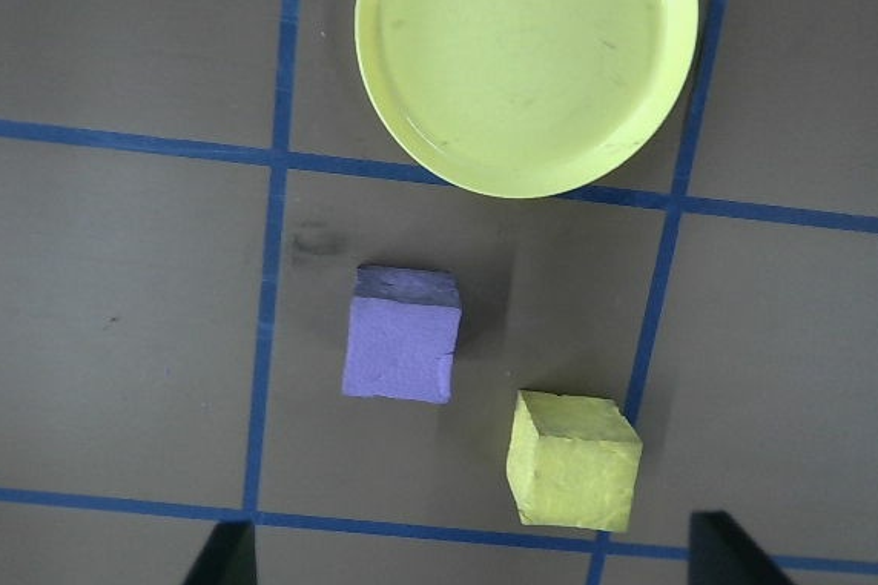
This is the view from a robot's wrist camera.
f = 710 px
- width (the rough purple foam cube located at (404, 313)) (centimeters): 5.7
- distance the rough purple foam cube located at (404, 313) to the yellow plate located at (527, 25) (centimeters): 17.9
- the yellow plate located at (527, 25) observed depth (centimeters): 40.5
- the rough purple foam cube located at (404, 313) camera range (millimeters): 383
